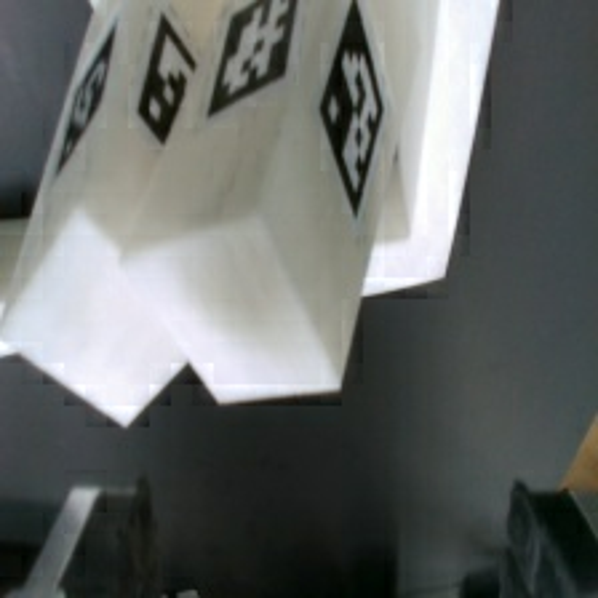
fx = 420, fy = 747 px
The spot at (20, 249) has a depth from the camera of 19.3 centimetres.
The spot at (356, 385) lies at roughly 28.9 centimetres from the camera.
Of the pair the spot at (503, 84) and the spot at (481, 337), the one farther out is the spot at (481, 337).
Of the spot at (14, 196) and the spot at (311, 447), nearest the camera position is the spot at (14, 196).
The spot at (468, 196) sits 22.0 centimetres from the camera.
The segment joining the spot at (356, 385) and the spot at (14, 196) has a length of 20.3 centimetres.
